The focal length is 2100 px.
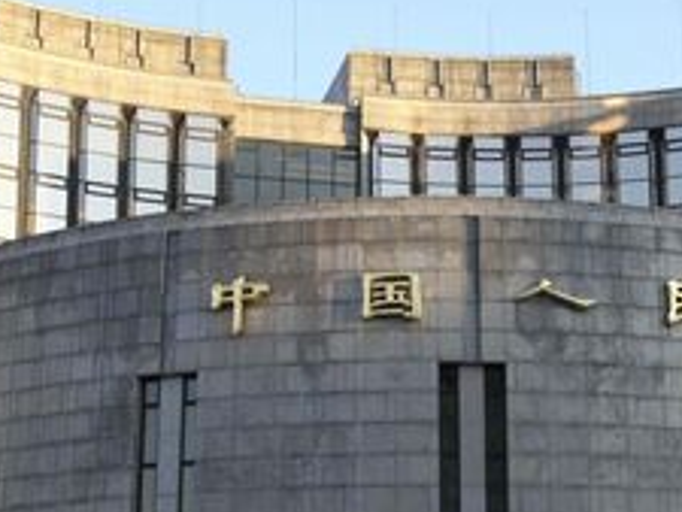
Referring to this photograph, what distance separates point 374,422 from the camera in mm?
51456

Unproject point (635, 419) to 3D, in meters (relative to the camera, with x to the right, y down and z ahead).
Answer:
(7.35, 4.09, 52.27)

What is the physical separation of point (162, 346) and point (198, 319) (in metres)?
1.16

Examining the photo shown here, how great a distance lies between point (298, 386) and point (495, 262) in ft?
19.2

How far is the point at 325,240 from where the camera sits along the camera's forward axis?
5317cm

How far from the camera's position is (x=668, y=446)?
172 ft

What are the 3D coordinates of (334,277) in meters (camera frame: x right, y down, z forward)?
(-0.15, 0.53, 52.90)

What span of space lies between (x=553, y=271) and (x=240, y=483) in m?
9.49

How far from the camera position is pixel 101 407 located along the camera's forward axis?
176 feet

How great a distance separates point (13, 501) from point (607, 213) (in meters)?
16.9

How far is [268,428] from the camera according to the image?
2043 inches

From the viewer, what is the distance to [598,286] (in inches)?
2095

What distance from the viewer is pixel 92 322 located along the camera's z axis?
5467 cm

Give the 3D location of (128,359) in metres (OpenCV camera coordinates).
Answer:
(-5.39, 2.62, 53.75)

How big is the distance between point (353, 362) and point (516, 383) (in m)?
4.09

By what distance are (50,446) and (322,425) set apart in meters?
7.42

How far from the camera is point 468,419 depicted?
51606mm

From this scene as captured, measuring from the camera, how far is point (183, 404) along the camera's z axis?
174 feet
